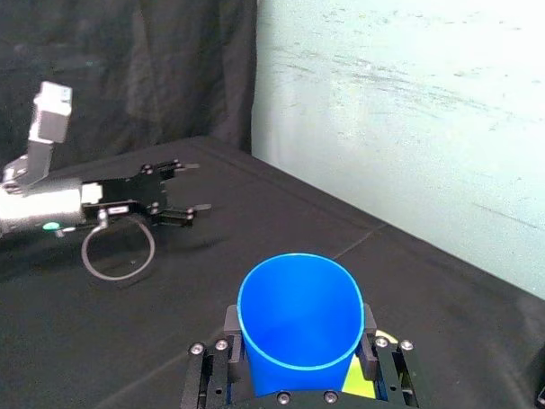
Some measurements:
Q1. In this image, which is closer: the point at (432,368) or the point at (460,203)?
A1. point at (432,368)

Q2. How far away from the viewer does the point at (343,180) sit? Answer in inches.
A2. 39.0

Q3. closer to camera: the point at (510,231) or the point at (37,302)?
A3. point at (37,302)

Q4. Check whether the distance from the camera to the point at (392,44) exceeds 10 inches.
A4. Yep.

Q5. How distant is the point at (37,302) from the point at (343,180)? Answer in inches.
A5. 30.2

